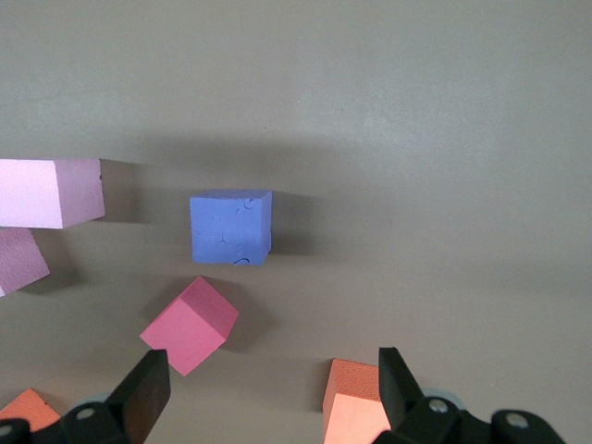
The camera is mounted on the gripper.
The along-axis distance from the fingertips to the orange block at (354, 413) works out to 16.1cm.
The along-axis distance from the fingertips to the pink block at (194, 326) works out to 16.2cm.
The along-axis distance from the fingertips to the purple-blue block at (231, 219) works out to 14.9cm.
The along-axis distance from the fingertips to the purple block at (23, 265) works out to 19.9cm.
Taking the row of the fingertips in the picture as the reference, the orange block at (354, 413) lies below it.
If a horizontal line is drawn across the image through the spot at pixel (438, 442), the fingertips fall above it.
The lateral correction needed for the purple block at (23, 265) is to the left.
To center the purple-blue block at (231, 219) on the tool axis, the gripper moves 4.4cm left and 4.6cm up.
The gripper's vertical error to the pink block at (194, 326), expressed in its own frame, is 5.4cm down.
